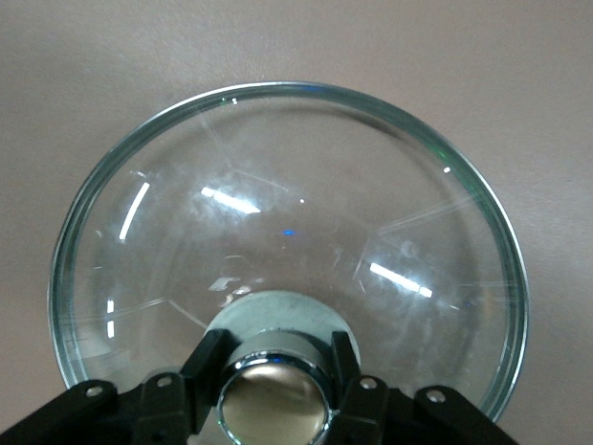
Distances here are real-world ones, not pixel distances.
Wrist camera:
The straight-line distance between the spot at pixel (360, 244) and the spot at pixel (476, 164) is 0.07m.
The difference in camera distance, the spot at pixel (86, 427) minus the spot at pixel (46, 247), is -0.11m.
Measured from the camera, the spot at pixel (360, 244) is 0.20m away.
